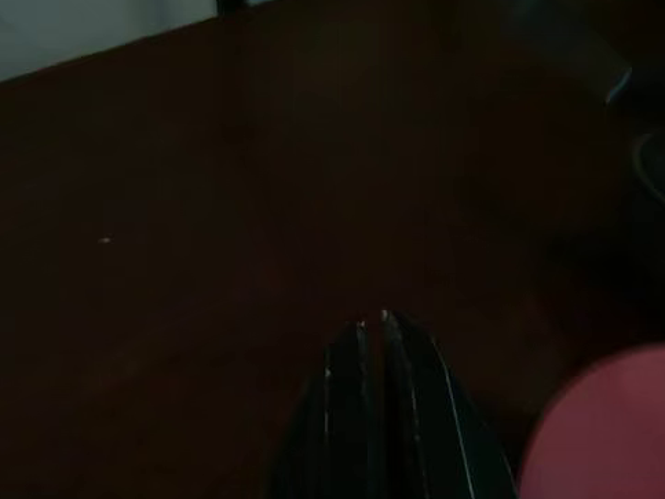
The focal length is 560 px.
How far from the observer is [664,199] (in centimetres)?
25.5

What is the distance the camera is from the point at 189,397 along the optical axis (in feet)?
0.760

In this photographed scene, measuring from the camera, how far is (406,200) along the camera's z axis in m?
0.337

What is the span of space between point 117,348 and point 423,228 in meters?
0.174

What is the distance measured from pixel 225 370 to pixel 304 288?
0.059 meters

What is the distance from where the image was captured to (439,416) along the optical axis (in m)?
0.077

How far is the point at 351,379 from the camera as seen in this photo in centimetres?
8.5

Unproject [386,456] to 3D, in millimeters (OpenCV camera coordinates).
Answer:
(7, 28, 76)

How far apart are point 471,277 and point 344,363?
0.219 metres

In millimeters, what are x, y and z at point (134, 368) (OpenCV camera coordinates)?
(-85, 51, 240)

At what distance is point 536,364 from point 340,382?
19.5 centimetres

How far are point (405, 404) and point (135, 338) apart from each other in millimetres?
199

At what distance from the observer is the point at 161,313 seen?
0.857 feet

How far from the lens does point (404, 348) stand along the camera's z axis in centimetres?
9.0

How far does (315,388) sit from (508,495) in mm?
31

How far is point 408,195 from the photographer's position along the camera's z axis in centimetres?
34.1

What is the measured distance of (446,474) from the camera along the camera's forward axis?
69 millimetres

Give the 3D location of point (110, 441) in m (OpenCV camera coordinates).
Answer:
(-0.086, 0.075, 0.215)
